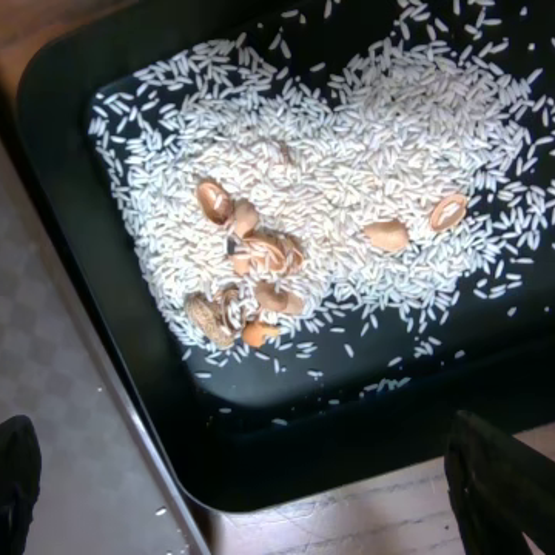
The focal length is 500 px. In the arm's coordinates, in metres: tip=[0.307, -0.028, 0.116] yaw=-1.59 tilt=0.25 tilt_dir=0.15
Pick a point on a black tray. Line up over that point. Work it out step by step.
Black tray: at (548, 367)
Going straight down, the gripper lands at: (246, 305)
Error right in the picture ≈ 0.127 m
Error up in the picture ≈ -0.024 m
Picture right, in the arm's axes = (cos(yaw), sin(yaw)) = (cos(-1.59), sin(-1.59)) = (-0.019, -1.000)
Picture up, in the arm's axes = (-sin(yaw), cos(yaw)) = (1.000, -0.019)
Move = error right · picture right + error up · picture up = 0.127 · (-0.019, -1.000) + (-0.024) · (1.000, -0.019) = (-0.026, -0.127) m
New position = tip + move = (0.307, -0.028) + (-0.026, -0.127) = (0.281, -0.155) m
Length of the move = √((-0.026)² + (-0.127)²) = 0.130 m
Lined up before moving (within 0.02 m)? 0.130 ≥ 0.02, so no
